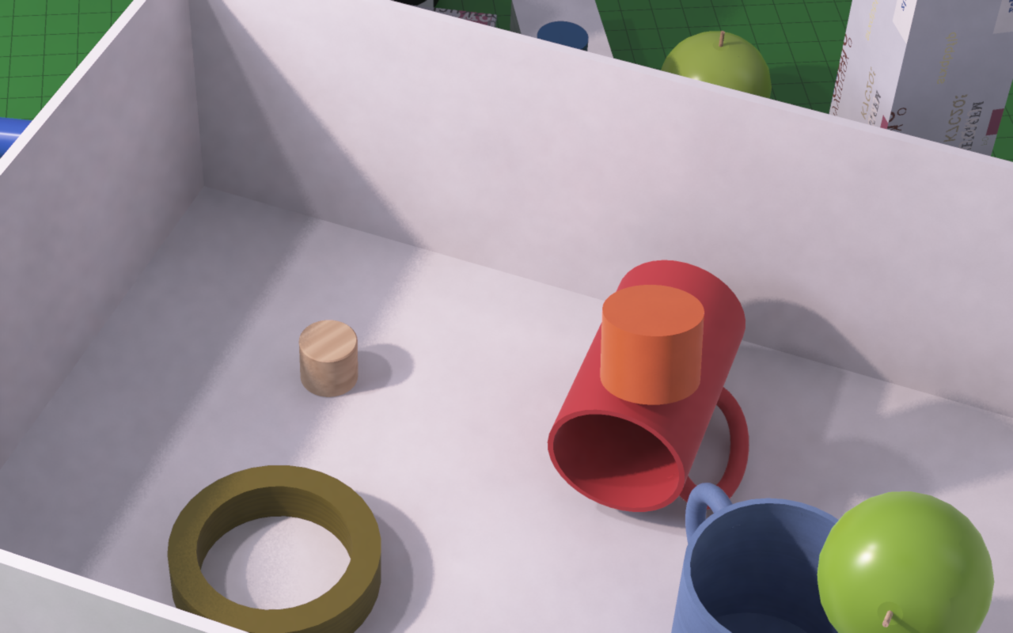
the spot at pixel (329, 450) depth (from camera) - 1.06 m
the cylinder near (651, 344) depth (from camera) - 0.95 m
the mug near (627, 449) depth (from camera) - 1.05 m
the spot at pixel (380, 312) depth (from camera) - 1.14 m
the spot at pixel (458, 24) depth (from camera) - 1.05 m
the spot at pixel (84, 240) depth (from camera) - 1.06 m
depth at the spot at pixel (868, 486) - 1.06 m
